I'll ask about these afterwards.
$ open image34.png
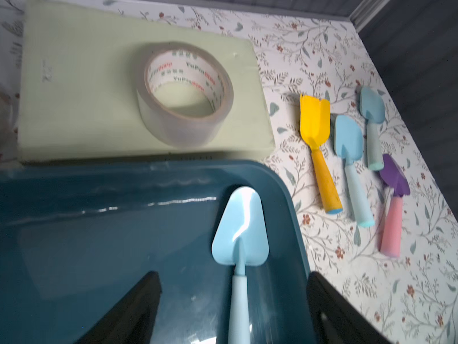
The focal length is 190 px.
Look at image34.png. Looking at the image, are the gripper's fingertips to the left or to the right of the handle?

left

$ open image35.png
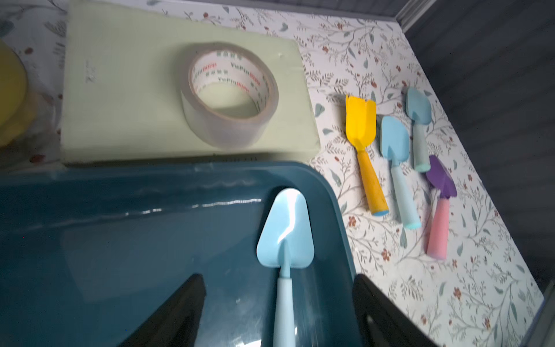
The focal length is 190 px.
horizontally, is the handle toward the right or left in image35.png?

right

